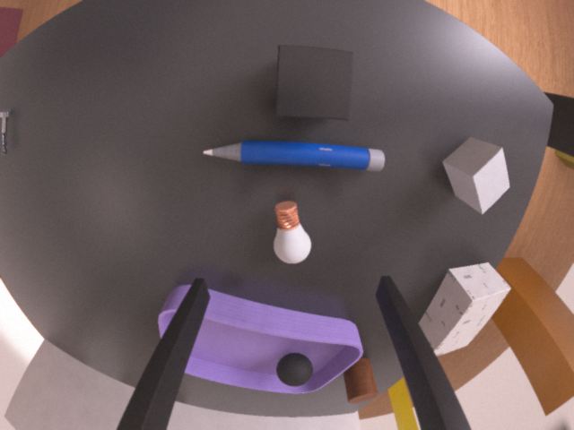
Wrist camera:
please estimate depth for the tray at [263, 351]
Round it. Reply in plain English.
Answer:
From the viewpoint of this photo, the tray at [263, 351] is 23 centimeters away.
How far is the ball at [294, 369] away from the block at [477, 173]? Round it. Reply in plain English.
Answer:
Between the ball at [294, 369] and the block at [477, 173], the distance is 24 centimeters.
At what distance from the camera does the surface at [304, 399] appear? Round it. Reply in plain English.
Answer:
In camera coordinates, the surface at [304, 399] has a depth of 35 centimeters.
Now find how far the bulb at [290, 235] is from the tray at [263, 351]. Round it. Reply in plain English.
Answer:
A string stretched from the tray at [263, 351] to the bulb at [290, 235] would measure 18 centimeters.
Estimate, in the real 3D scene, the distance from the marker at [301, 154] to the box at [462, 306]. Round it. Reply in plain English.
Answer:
The segment joining the marker at [301, 154] and the box at [462, 306] has a length of 20 centimeters.
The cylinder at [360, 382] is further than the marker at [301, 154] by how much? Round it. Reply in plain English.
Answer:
Relative to the marker at [301, 154], the cylinder at [360, 382] is further back by 10 centimeters.
